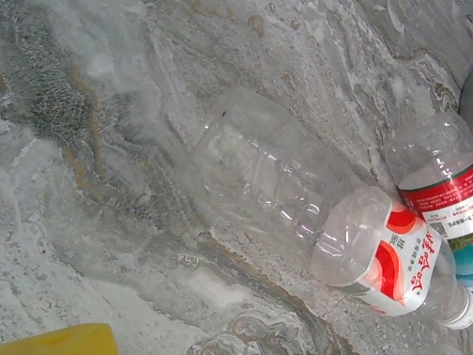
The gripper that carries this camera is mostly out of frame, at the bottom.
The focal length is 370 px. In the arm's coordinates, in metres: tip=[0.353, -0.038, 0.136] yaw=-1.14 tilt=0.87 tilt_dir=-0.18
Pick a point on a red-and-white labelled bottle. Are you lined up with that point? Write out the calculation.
Red-and-white labelled bottle: at (396, 263)
Going straight down, the gripper lands at: (167, 318)
Gap right in the picture ≈ 0.107 m
Gap up in the picture ≈ 0.028 m
Picture right, in the arm's axes = (cos(yaw), sin(yaw)) = (cos(-1.14), sin(-1.14)) = (0.418, -0.909)
Picture up, in the arm's axes = (-sin(yaw), cos(yaw)) = (0.909, 0.418)
Move = gap right · picture right + gap up · picture up = 0.107 · (0.418, -0.909) + 0.028 · (0.909, 0.418) = (0.070, -0.086) m
Goal = tip + move = (0.353, -0.038) + (0.070, -0.086) = (0.423, -0.124) m
Distance to move = √(0.070² + (-0.086)²) = 0.111 m
Lined up (within 0.02 m)? 0.111 ≥ 0.02, so no
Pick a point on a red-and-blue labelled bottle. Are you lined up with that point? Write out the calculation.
Red-and-blue labelled bottle: at (462, 220)
Going straight down, the gripper lands at: (167, 318)
Gap right in the picture ≈ 0.184 m
Gap up in the picture ≈ 0.062 m
Picture right, in the arm's axes = (cos(yaw), sin(yaw)) = (cos(-1.14), sin(-1.14)) = (0.418, -0.909)
Picture up, in the arm's axes = (-sin(yaw), cos(yaw)) = (0.909, 0.418)
Move = gap right · picture right + gap up · picture up = 0.184 · (0.418, -0.909) + 0.062 · (0.909, 0.418) = (0.133, -0.141) m
Goal = tip + move = (0.353, -0.038) + (0.133, -0.141) = (0.486, -0.179) m
Distance to move = √(0.133² + (-0.141)²) = 0.194 m
Lined up (within 0.02 m)? 0.194 ≥ 0.02, so no
